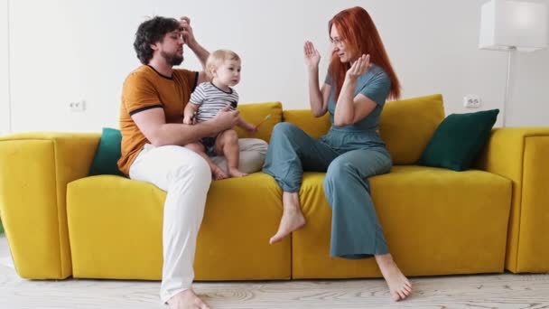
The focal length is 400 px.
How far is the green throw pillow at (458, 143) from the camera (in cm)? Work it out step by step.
Edge pixels: (418, 163), (498, 109)
Physical size ≈ 44.4 cm
Size in pixels = √((498 − 418)² + (163 − 109)²) = 97 px
Distance = focal length × physical size / size in pixels = 400 × 44.4 / 97 = 183.1 cm
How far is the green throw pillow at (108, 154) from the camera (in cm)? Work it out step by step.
Edge pixels: (106, 127), (106, 174)
Physical size ≈ 21.6 cm
Size in pixels = 174 − 127 = 47 px
Distance = focal length × physical size / size in pixels = 400 × 21.6 / 47 = 183.8 cm
